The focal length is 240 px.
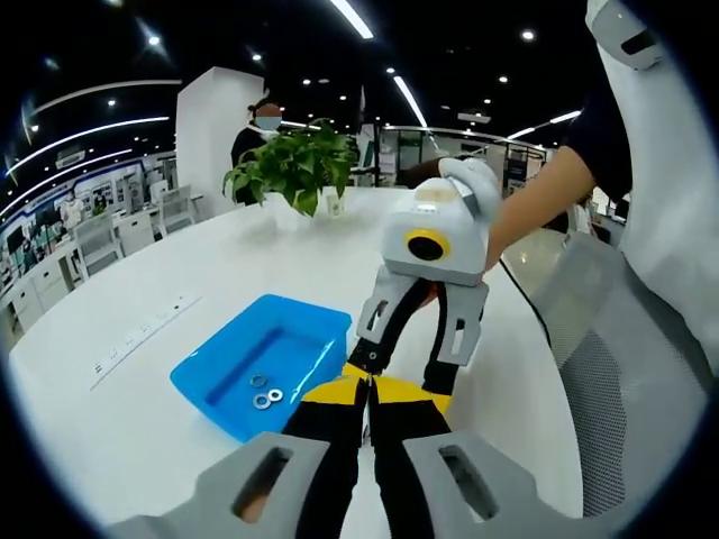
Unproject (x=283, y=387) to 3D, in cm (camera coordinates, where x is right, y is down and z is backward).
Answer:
(-8.2, 12.0, -21.1)

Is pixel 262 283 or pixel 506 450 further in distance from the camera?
pixel 262 283

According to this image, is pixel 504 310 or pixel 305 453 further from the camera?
pixel 504 310

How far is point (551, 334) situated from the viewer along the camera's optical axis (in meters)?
0.285

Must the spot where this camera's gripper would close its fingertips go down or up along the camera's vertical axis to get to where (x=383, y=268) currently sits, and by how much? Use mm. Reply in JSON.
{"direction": "up", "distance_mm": 60}

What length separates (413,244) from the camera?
0.142 metres

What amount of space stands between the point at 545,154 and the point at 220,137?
6809 mm

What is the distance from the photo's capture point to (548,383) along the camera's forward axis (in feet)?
0.631

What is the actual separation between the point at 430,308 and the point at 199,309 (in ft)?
1.241

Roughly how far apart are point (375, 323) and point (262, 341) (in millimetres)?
166

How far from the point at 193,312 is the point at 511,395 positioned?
1.513 feet

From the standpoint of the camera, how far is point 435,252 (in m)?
0.141

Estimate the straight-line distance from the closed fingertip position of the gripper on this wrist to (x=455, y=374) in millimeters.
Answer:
66

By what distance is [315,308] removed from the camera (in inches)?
10.33

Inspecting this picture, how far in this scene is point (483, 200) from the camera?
0.429 ft

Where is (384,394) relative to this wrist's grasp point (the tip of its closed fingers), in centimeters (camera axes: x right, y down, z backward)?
(0.5, -0.7, 2.7)

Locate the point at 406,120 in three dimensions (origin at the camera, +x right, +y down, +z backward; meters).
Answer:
(0.984, -3.519, -4.711)

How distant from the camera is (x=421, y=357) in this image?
0.258 meters

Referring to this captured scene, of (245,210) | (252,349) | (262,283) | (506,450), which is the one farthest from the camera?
(245,210)

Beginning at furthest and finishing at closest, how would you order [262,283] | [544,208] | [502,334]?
[262,283] > [502,334] > [544,208]

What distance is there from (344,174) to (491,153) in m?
5.636

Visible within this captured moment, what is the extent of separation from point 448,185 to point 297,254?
1.477ft

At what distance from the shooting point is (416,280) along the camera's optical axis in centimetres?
18.2

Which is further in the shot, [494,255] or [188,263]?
[188,263]

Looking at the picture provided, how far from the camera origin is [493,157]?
461.8 centimetres

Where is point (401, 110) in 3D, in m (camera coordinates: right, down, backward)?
(0.870, -3.720, -4.562)

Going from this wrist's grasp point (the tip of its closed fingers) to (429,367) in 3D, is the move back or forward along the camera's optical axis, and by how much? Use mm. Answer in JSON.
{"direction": "forward", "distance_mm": 32}
